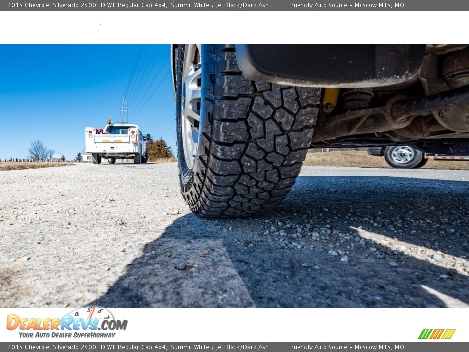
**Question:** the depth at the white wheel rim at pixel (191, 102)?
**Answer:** 0.962 m

